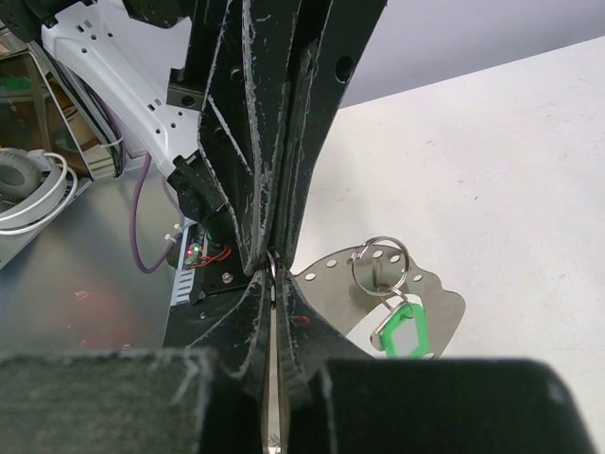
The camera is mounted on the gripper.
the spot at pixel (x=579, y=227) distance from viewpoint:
0.45 meters
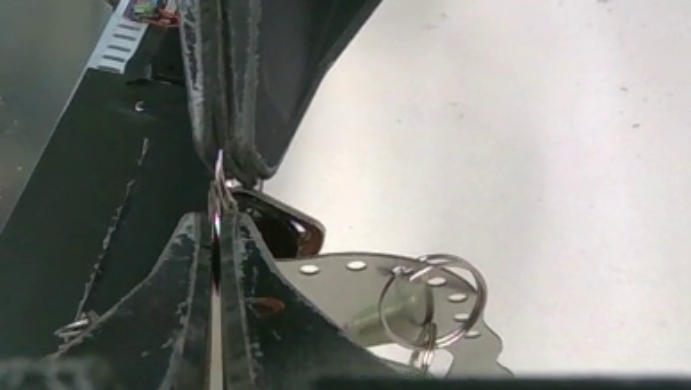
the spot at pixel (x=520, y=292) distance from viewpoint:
0.50 meters
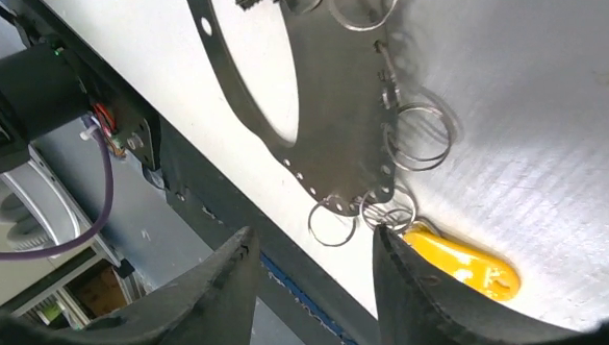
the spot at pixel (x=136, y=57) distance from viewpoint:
0.29 meters
